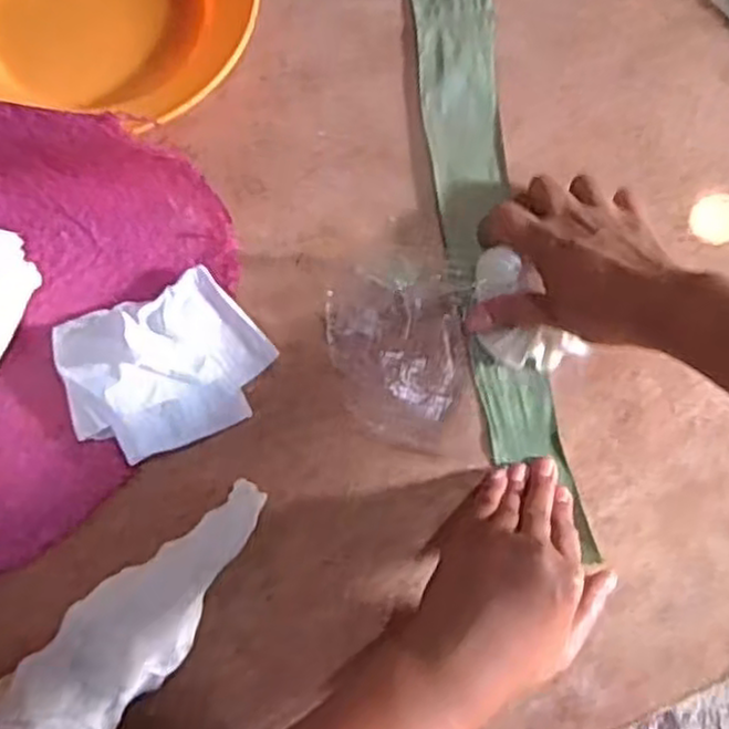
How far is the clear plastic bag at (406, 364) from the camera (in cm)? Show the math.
Endpoints: (402, 254), (404, 447)
Actual size ~ 11.9 cm
Apparent size = sqrt((404 - 402)**2 + (447 - 254)**2) = 193 px
Focal length ~ 820 px
Depth = focal length * actual size / apparent size = 820 * 11.9 / 193 = 50.6 cm
